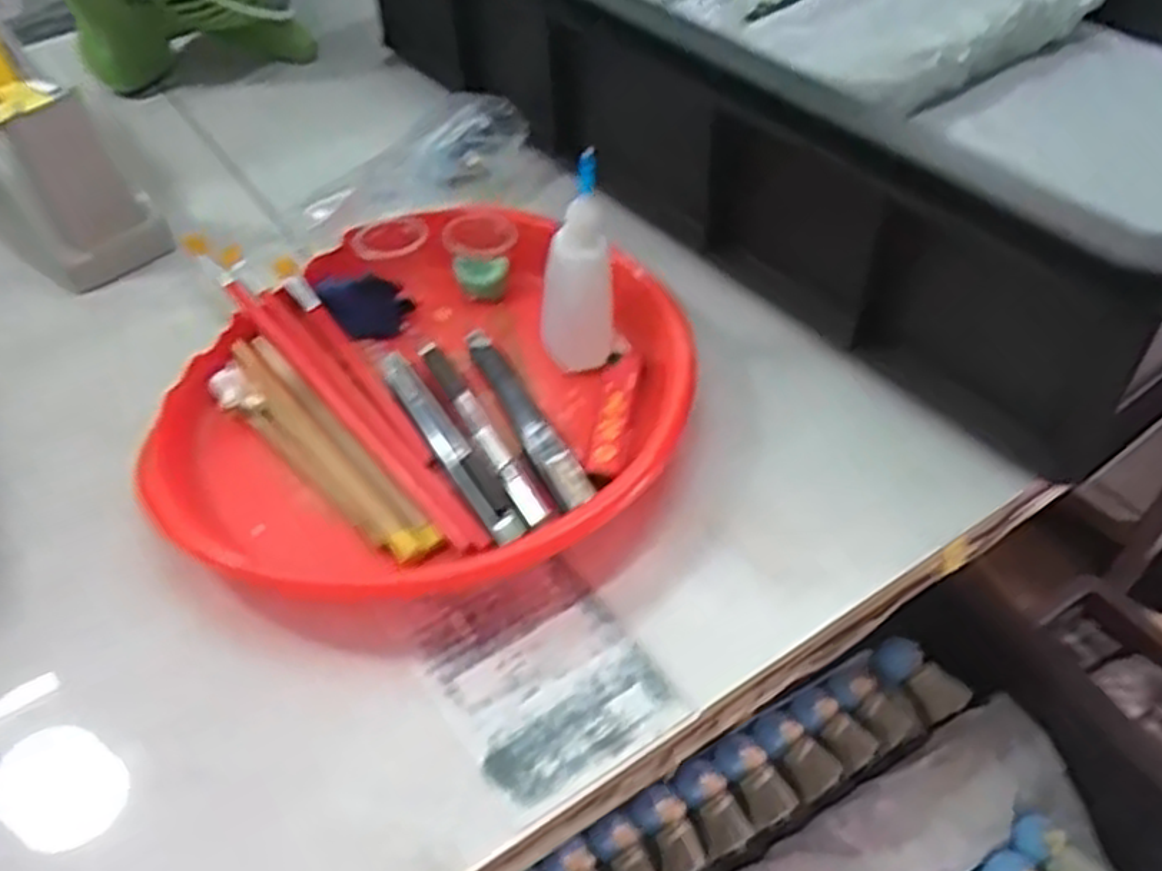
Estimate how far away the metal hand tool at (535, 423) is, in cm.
45.0
